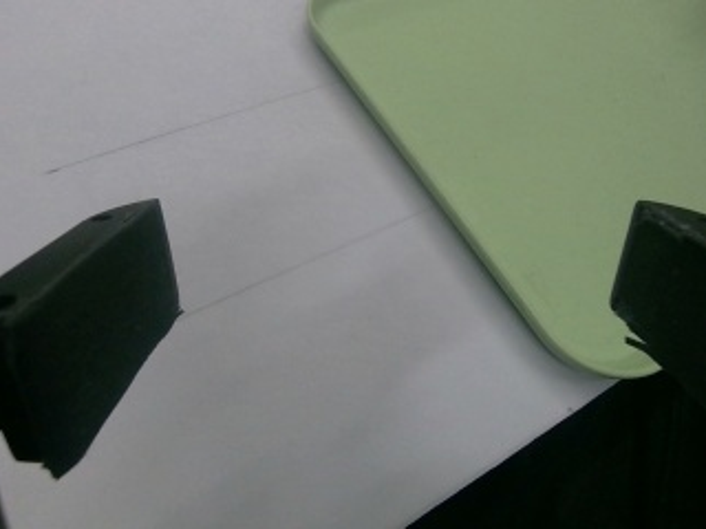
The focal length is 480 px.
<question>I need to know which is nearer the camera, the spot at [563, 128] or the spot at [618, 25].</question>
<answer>spot at [563, 128]</answer>
